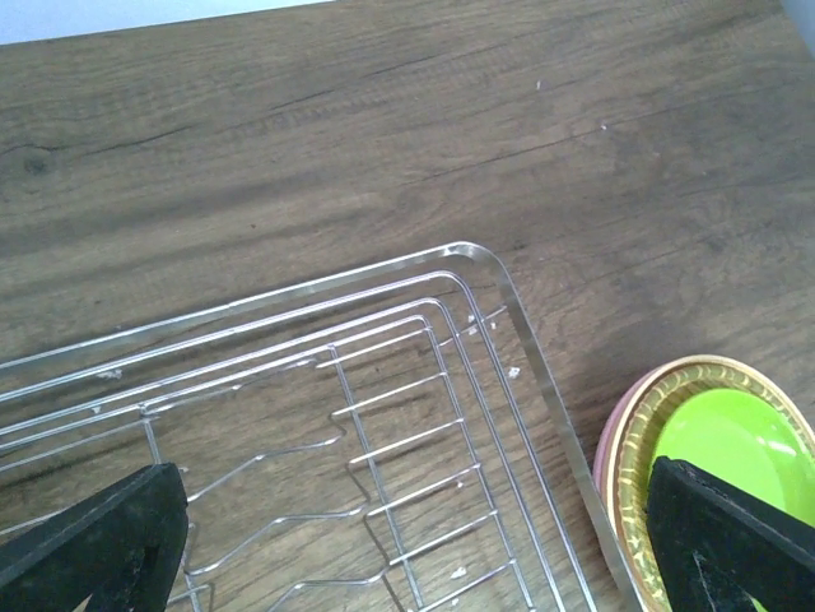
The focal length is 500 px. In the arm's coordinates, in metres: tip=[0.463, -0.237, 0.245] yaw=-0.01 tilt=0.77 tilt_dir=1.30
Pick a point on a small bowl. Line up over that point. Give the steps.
Small bowl: pixel (680, 379)
Going straight down, the gripper lands at: (327, 473)
Error right in the picture ≈ 0.235 m
Error up in the picture ≈ 0.059 m
Picture right, in the arm's axes = (cos(yaw), sin(yaw)) = (cos(-0.01), sin(-0.01)) = (1.000, -0.010)
Picture up, in the arm's axes = (-sin(yaw), cos(yaw)) = (0.010, 1.000)
Move = error right × picture right + error up × picture up = 0.235 × (1.000, -0.010) + 0.059 × (0.010, 1.000) = (0.236, 0.057) m
Target = tip + move = (0.463, -0.237) + (0.236, 0.057) = (0.699, -0.180) m
Distance to move = √(0.236² + 0.057²) = 0.243 m
Lined up to begin with (within 0.02 m)? 0.243 ≥ 0.02, so no
